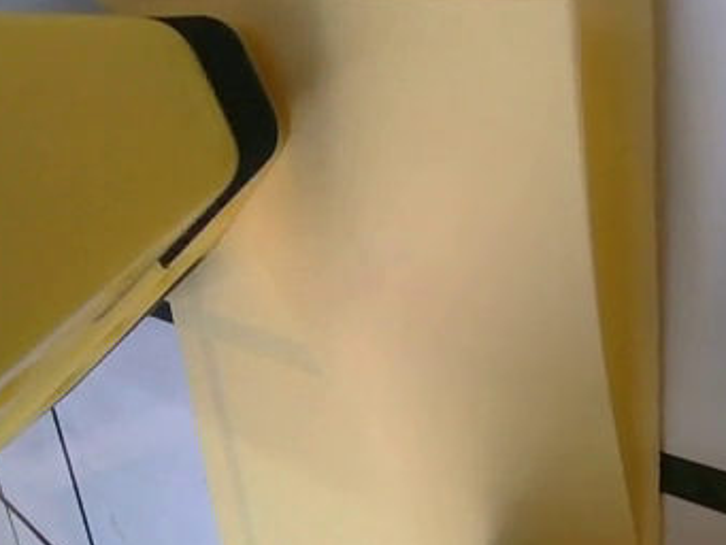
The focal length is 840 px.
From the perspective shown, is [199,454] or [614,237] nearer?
[614,237]

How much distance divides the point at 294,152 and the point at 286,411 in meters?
0.039

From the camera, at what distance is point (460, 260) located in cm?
8.1

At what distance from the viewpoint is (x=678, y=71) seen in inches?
2.30

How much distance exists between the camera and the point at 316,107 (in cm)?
9.4

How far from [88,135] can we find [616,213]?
0.138 ft

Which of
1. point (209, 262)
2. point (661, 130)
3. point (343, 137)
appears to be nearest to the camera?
point (661, 130)

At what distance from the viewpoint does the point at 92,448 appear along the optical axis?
207 mm

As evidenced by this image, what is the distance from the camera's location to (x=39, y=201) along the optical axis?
0.220 ft

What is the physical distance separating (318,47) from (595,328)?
0.141 feet

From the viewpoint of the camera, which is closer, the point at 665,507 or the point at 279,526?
the point at 665,507

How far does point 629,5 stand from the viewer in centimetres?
5.9

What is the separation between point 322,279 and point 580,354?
1.56 inches

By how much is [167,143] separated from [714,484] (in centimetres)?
5.4

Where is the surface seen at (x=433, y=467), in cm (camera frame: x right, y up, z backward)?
(0.8, -2.2, -9.4)

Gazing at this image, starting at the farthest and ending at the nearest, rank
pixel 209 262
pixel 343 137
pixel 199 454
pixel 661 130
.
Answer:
1. pixel 199 454
2. pixel 209 262
3. pixel 343 137
4. pixel 661 130

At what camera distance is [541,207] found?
0.071m

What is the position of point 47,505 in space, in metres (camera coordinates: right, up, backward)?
(-0.094, -0.071, -0.265)

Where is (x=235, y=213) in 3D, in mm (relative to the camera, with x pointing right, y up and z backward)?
(-16, 7, -112)

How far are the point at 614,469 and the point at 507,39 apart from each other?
0.038 meters

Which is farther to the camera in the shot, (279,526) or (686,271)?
(279,526)

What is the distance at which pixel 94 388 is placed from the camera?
19.2cm

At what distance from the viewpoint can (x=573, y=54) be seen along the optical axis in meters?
0.064
